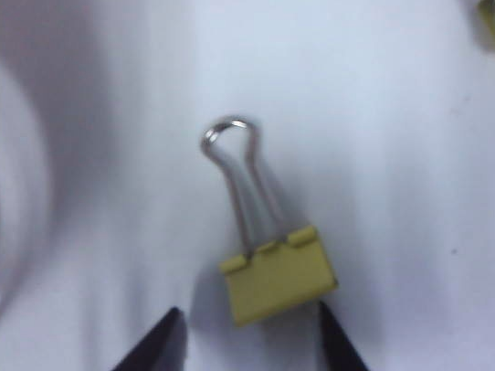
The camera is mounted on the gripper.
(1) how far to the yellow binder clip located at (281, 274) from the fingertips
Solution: It's 1.2 cm.
